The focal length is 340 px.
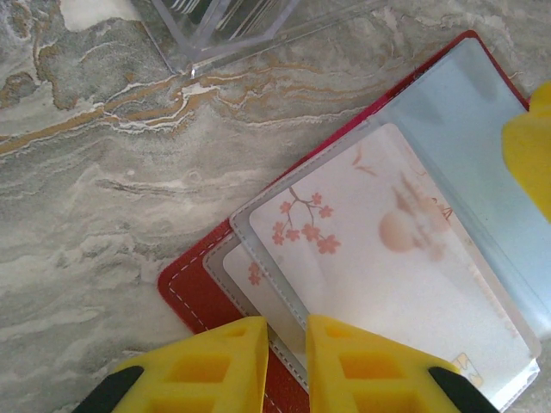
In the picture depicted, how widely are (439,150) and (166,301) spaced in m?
0.100

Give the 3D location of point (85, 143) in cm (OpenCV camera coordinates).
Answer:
(-5.2, -1.7, 9.1)

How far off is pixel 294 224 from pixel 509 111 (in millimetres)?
104

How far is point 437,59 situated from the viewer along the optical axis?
0.137 meters

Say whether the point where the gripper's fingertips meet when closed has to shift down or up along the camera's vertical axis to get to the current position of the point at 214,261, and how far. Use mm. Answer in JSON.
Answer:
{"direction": "up", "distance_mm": 20}

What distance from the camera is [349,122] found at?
0.118 m

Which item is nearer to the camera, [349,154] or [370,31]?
[349,154]

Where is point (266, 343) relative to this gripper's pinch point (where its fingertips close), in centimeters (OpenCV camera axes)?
(-0.5, 0.1, -0.4)

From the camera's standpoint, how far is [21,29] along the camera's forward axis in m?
0.090

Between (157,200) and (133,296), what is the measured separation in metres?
0.026

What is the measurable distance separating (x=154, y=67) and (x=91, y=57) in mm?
17

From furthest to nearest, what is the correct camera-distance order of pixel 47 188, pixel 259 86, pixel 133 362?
pixel 259 86
pixel 47 188
pixel 133 362

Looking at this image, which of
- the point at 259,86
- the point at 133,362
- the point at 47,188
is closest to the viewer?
the point at 133,362

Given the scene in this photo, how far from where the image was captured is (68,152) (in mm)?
89

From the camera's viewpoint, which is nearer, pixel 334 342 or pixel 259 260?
pixel 334 342

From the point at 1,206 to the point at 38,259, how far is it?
0.016 m

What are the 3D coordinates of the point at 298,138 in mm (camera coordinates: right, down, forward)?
(6, -23, 112)

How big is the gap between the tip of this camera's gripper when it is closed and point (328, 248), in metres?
0.027

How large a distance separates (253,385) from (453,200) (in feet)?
0.281

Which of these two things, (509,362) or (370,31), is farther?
(370,31)

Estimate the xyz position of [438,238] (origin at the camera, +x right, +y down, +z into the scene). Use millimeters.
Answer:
(48, 10, 103)

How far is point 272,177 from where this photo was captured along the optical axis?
0.349 ft

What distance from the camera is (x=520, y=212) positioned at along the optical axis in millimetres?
122

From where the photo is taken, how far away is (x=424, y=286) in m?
0.100

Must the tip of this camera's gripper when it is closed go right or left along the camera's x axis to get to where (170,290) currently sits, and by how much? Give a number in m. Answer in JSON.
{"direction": "left", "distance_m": 0.031}

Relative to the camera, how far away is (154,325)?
0.291 feet

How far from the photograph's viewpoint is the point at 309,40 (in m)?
0.119
